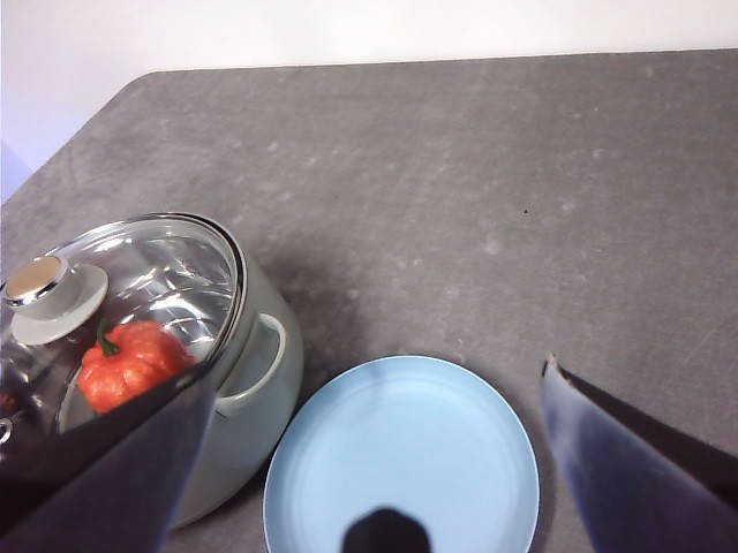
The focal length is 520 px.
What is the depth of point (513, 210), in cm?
54.1
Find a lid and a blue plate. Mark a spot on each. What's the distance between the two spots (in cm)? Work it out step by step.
Lid: at (173, 270), depth ≈ 48.9 cm
Blue plate: at (413, 437), depth ≈ 41.7 cm
Gap in the image plane ≈ 25.8 cm
Depth gap = 48.9 − 41.7 = 7.2 cm
Straight-line distance = √(gap in the image plane² + depth gap²) = √(25.8² + 7.2²) = 26.8 cm
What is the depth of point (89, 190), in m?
0.788
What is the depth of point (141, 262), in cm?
47.7
